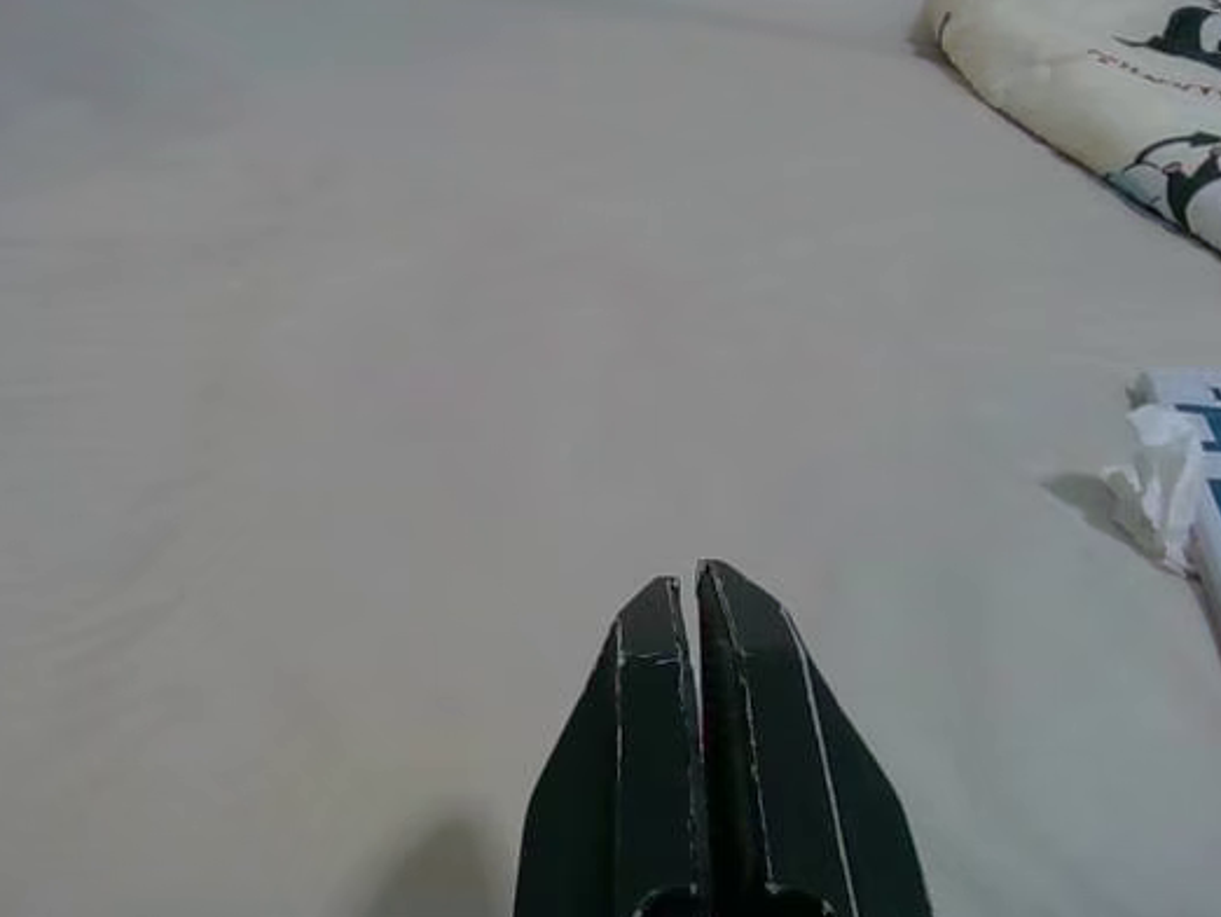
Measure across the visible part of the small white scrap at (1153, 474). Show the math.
Actual size: about 4.5 cm
Opposite edges: (1144, 548), (1162, 406)
Size in the image = sqrt((1162 - 1144)^2 + (548 - 406)^2) = 143 px
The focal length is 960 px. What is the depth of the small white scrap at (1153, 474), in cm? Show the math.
Distance = focal length * actual size / size in the image = 960 * 4.5 / 143 = 30.2 cm
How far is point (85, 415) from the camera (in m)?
0.264
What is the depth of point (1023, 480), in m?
0.310
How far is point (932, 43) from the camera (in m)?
0.879
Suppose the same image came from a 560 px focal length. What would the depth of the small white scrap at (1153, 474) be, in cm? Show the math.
Distance = focal length * actual size / size in the image = 560 * 4.5 / 143 = 17.6 cm
